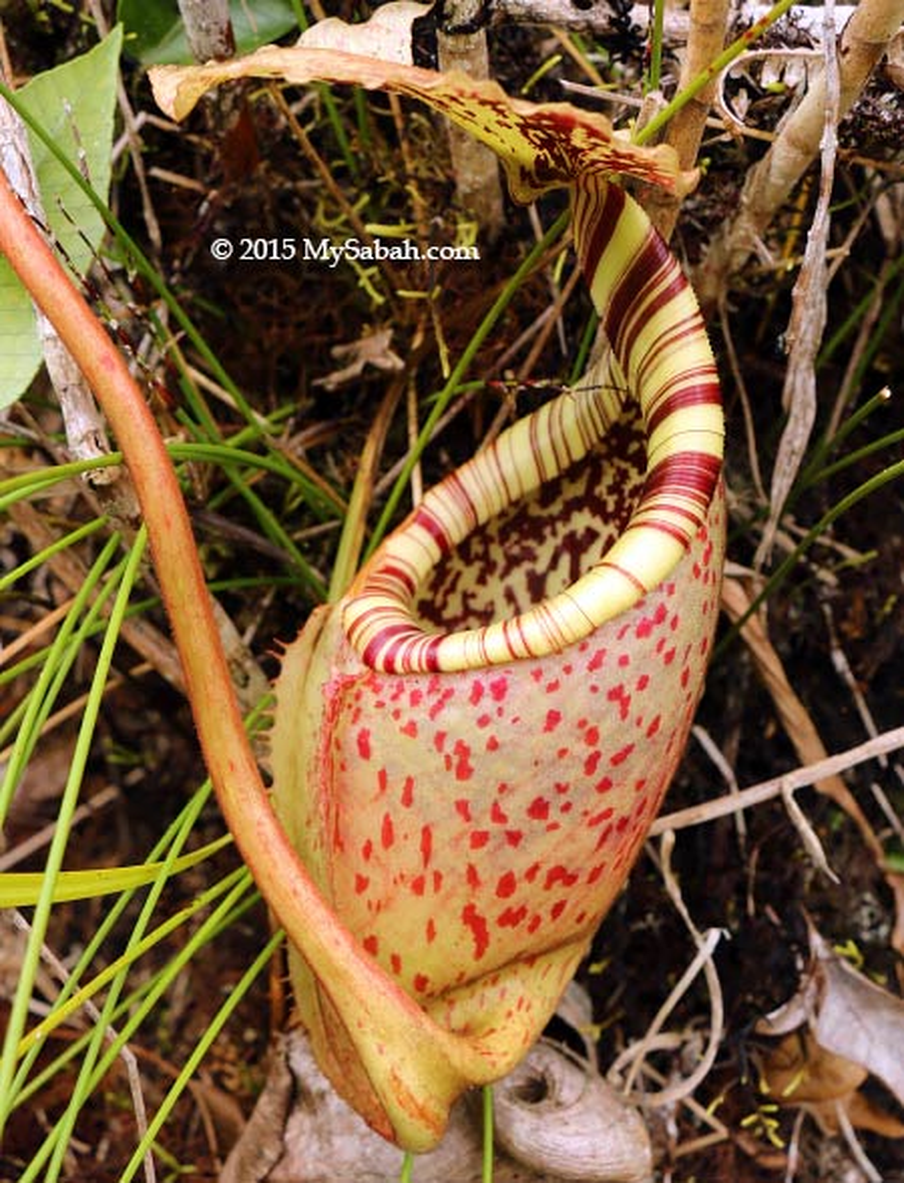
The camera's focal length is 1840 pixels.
### Tell me the distance from the camera to the red speckled pitcher.
about 0.295m

### how far away is the red speckled pitcher located at column 507, row 699 from the pitcher mouth opening located at column 509, row 565
about 0.061m

### Depth estimate for the pitcher mouth opening, please.
about 0.351m

